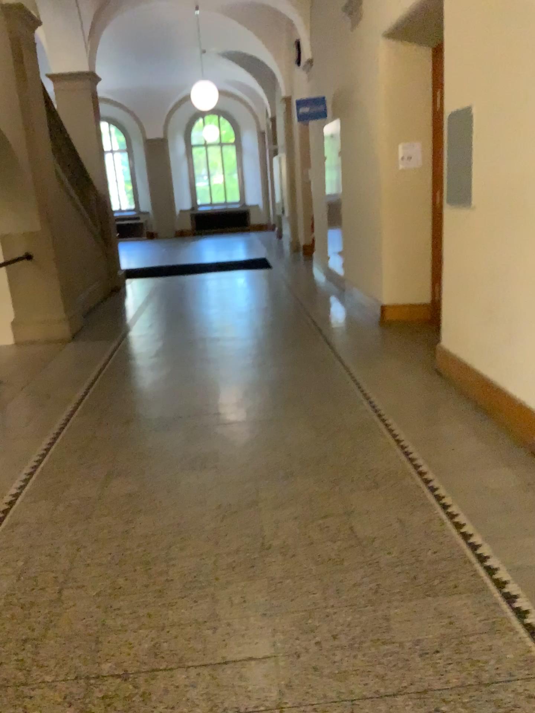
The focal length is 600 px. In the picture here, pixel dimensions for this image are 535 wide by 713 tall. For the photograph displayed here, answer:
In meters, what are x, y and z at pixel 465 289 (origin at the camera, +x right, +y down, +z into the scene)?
(1.32, -0.39, 3.96)

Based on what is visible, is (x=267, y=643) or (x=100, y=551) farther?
(x=100, y=551)

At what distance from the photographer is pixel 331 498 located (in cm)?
285

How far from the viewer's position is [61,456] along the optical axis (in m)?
3.52

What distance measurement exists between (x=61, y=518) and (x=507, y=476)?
2168 mm

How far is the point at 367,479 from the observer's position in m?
3.01

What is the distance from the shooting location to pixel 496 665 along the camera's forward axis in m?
1.82

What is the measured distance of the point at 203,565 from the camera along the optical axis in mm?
2398

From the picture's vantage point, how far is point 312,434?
3.60 metres

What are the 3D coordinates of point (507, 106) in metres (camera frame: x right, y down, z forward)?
(1.27, -1.28, 3.16)

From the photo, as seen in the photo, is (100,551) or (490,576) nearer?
(490,576)

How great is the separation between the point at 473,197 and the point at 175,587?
9.26 feet

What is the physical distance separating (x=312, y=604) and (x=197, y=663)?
1.49 ft

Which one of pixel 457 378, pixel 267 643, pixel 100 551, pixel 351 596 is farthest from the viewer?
pixel 457 378

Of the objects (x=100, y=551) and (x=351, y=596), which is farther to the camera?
(x=100, y=551)

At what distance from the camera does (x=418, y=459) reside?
10.4 ft

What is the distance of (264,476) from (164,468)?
58 centimetres

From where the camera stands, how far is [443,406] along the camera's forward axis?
12.7 feet

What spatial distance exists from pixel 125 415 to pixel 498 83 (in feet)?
9.95

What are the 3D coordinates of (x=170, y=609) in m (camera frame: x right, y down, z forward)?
(-0.35, 0.94, 2.16)

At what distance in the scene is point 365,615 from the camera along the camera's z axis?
6.79 ft

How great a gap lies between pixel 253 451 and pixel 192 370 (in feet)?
5.39

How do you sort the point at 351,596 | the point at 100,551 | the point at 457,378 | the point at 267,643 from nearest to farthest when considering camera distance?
the point at 267,643, the point at 351,596, the point at 100,551, the point at 457,378
